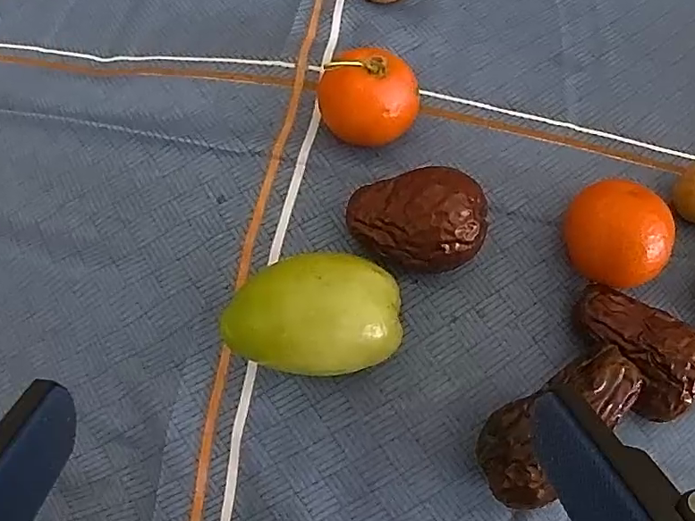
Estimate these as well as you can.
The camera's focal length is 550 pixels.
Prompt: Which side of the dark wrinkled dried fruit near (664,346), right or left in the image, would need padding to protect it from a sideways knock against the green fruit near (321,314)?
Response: Left

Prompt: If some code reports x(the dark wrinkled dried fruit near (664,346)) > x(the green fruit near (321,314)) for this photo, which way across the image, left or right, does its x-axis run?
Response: Right

